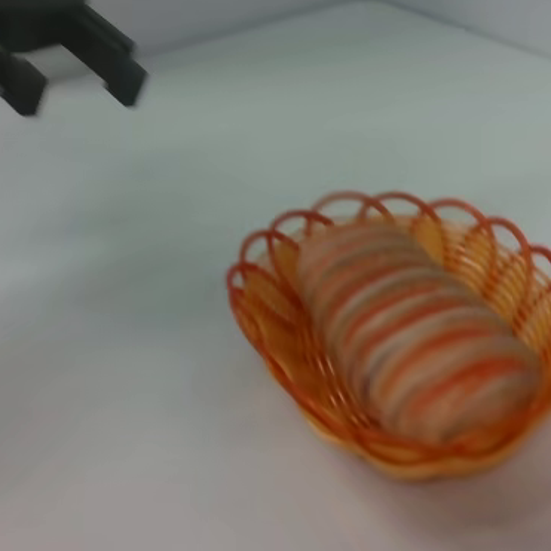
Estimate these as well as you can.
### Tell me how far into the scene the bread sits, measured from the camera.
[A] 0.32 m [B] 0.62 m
A

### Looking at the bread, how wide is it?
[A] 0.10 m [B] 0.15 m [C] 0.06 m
C

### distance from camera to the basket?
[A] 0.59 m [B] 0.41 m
B

